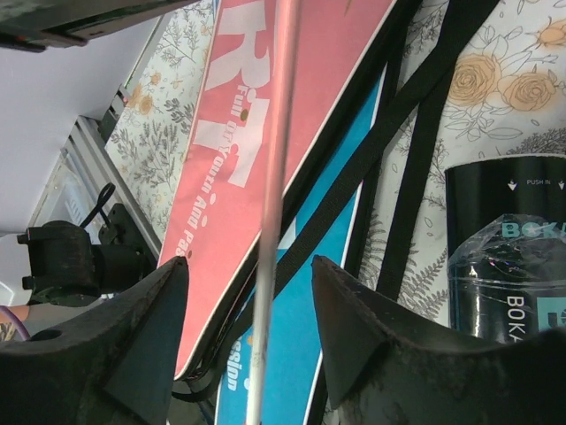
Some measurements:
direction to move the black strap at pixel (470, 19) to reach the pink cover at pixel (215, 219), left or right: left
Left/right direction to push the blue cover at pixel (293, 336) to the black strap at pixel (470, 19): right.
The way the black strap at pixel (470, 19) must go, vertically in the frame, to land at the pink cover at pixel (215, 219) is down.
